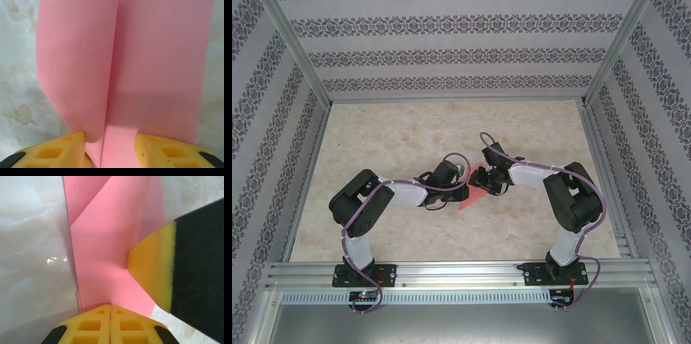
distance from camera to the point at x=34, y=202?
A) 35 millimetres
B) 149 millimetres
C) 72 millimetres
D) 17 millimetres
C) 72 millimetres
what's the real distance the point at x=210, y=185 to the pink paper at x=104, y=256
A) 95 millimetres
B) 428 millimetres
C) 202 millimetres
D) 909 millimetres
C) 202 millimetres
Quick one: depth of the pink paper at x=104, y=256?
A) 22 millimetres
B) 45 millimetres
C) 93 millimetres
C) 93 millimetres
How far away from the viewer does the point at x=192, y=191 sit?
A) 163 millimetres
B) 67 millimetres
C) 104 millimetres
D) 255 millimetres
A) 163 millimetres
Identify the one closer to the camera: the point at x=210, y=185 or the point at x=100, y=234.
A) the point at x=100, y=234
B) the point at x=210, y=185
A) the point at x=100, y=234
